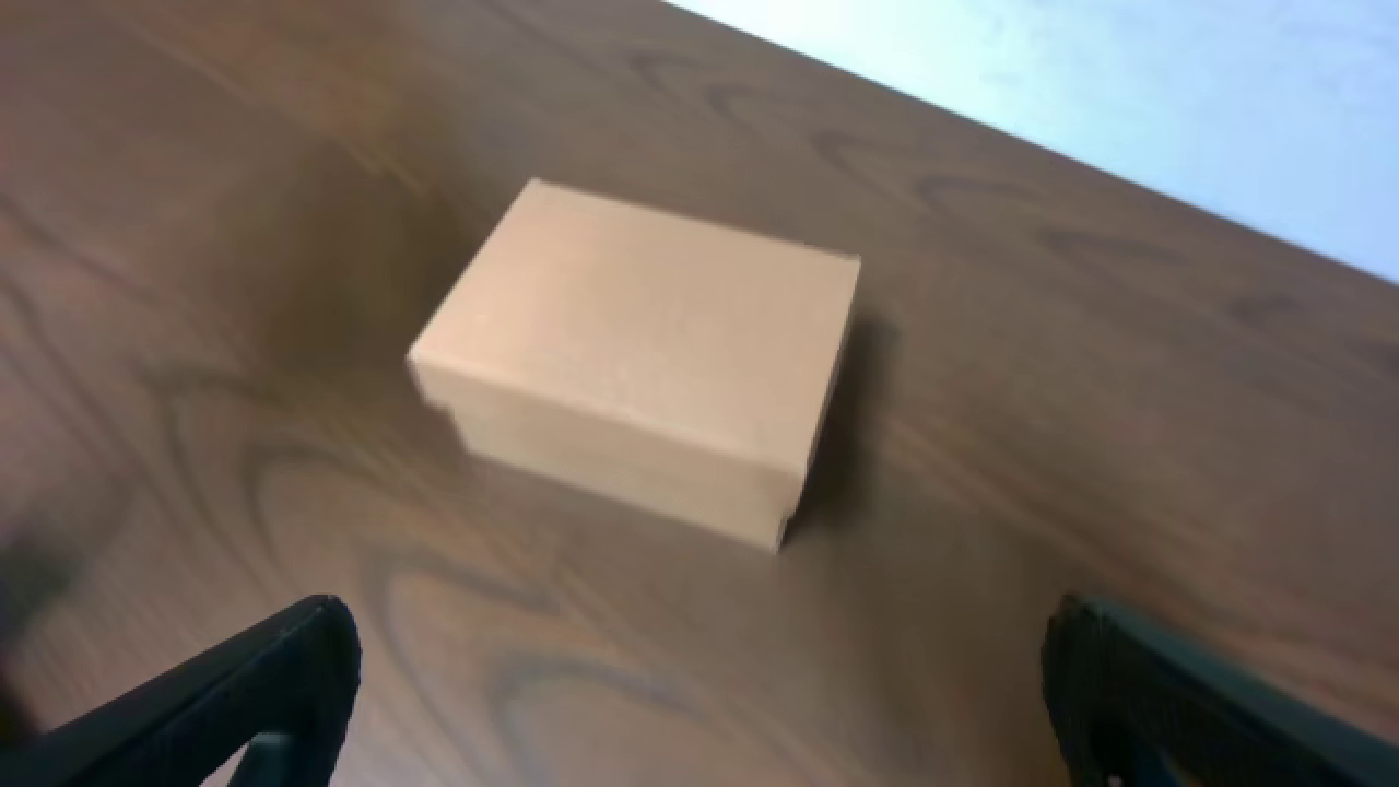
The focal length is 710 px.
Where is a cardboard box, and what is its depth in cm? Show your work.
Location: (624, 353)
Edges: (447, 299), (824, 407)
Span in pixels = √((824 − 447)² + (407 − 299)²) = 392 px
Actual span ≈ 19.4 cm
Distance from the camera = focal length × actual span / span in pixels = 710 × 19.4 / 392 = 35.1 cm
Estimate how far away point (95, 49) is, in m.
0.67
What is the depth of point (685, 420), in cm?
32.0
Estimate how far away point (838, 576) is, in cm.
38.8
